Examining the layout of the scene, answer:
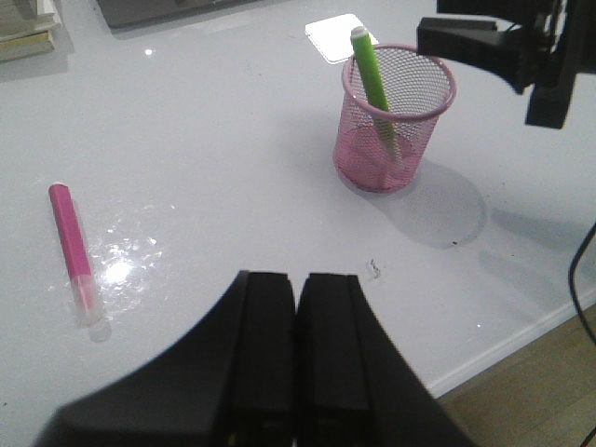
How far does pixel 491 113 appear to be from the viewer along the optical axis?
19.07 inches

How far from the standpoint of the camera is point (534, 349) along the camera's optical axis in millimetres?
352

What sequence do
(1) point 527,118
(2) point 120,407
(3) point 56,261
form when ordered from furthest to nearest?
(3) point 56,261
(1) point 527,118
(2) point 120,407

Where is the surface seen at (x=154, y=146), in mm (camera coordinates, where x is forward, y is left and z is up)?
(435, 137, 53)

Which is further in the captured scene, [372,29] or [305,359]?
[372,29]

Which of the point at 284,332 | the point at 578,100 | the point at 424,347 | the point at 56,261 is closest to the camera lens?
the point at 284,332

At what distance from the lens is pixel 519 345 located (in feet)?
1.129

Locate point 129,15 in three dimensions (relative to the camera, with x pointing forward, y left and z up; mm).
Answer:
(531, 195, 216)

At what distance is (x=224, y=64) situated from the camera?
50.6cm

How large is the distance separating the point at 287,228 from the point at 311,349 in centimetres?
30.6

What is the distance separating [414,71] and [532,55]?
0.128m

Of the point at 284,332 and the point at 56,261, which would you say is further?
the point at 56,261

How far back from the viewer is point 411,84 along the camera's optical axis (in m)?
0.397

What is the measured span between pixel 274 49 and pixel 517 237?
32.5 cm

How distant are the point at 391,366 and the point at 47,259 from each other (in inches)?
13.97

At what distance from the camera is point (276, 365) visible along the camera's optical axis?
81mm

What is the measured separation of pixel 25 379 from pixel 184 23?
0.407 meters

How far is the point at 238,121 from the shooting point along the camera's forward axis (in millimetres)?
458

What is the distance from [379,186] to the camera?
410 millimetres

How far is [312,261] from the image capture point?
0.375 metres

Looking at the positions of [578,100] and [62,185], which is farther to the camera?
[578,100]

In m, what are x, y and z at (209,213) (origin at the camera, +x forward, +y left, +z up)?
(0.396, 0.078, -0.009)

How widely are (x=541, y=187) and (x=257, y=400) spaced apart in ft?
1.412
